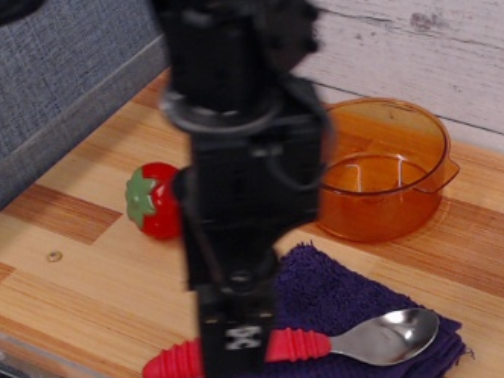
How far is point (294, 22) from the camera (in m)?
0.306
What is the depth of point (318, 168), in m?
0.335
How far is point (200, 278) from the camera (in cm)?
40.8
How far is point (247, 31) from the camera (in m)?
0.293
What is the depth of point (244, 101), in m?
0.307
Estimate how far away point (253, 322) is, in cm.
32.8
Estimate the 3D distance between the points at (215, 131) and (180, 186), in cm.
7.9
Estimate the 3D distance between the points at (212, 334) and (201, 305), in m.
0.013
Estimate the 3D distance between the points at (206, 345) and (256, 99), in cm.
9.2
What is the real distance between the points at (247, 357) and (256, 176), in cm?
7.5
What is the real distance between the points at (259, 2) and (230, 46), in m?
0.019
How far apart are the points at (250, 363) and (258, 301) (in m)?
0.042
